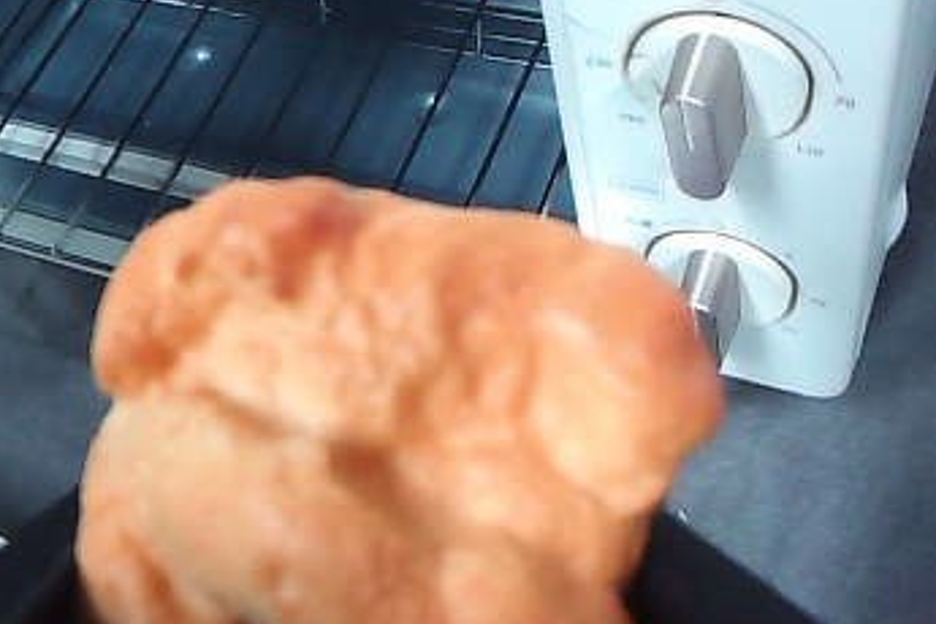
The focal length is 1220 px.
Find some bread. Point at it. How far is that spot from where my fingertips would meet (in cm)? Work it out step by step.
Where the fingertips would meet: pixel (357, 512), depth ≈ 12.3 cm
Bread: pixel (381, 508), depth ≈ 9.2 cm
Forward = object depth − fingertip depth = 9.2 − 12.3 = -3.1 cm
Right of the fingertips ≈ 0.2 cm
Down from the fingertips ≈ -0.8 cm
Distance = √(forward² + right² + down²) = √((-3.1)² + 0.2² + (-0.8)²) = 3.2 cm
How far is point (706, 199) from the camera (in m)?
0.252
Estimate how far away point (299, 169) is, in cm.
39.8
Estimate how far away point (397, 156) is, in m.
0.389
